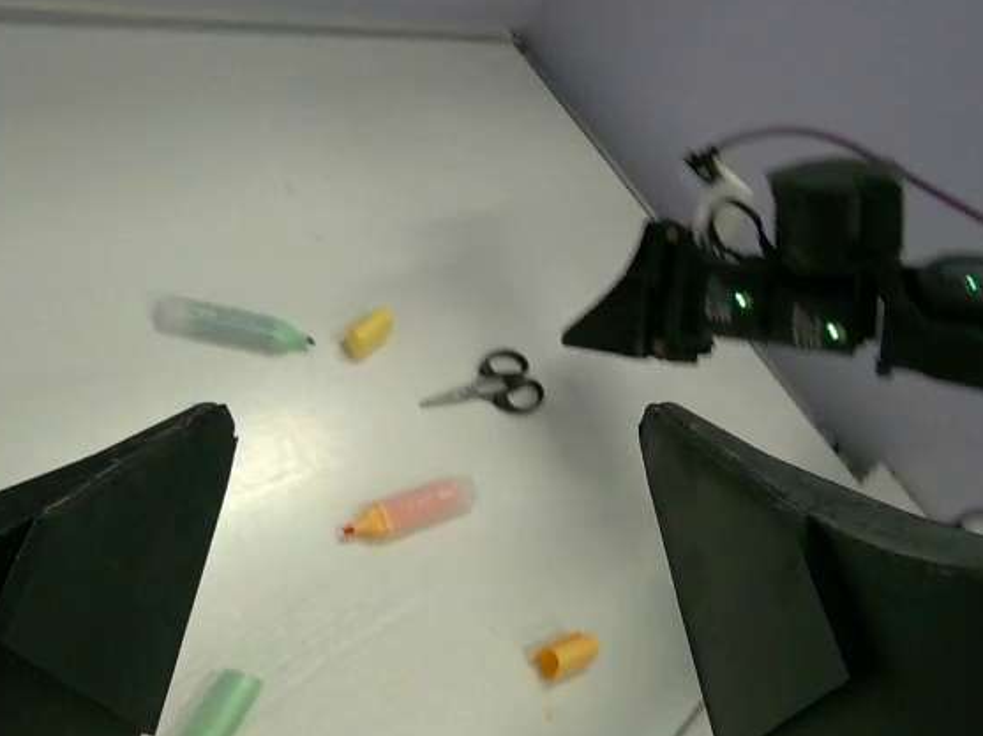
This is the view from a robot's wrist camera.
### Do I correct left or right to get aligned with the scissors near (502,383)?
Right.

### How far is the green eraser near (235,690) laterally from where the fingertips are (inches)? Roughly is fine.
Left: 4 inches.

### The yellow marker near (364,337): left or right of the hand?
Left.

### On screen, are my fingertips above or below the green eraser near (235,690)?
In the photo, the fingertips are above the green eraser near (235,690).

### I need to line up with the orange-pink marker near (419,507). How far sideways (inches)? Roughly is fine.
Left: 1 inch.

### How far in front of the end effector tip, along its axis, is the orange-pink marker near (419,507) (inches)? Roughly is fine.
5 inches.

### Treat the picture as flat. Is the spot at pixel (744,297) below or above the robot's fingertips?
The spot at pixel (744,297) appears above the robot's fingertips in the picture.

